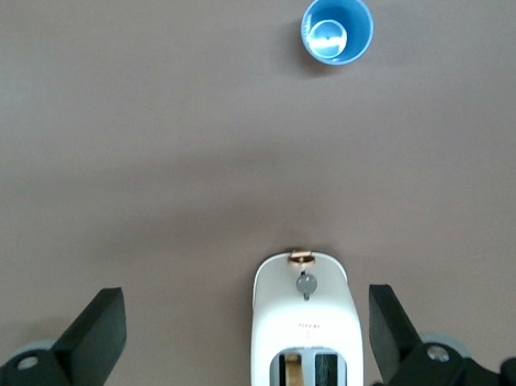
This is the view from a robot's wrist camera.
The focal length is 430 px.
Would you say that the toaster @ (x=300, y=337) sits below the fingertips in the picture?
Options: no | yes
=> yes
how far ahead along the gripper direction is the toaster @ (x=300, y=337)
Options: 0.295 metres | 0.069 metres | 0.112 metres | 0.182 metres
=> 0.295 metres
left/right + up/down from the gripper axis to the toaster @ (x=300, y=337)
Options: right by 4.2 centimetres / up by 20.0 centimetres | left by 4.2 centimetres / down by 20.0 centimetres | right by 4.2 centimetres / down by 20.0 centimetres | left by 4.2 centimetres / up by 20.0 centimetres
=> right by 4.2 centimetres / down by 20.0 centimetres
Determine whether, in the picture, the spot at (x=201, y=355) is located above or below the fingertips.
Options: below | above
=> below
